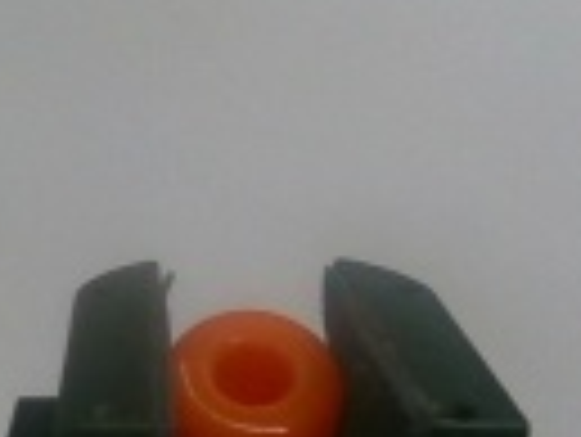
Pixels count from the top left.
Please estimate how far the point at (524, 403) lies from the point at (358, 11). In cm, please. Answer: About 13.6 cm
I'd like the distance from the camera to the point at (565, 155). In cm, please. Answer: About 23.1 cm
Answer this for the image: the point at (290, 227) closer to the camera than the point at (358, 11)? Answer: Yes
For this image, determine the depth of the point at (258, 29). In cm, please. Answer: About 27.0 cm
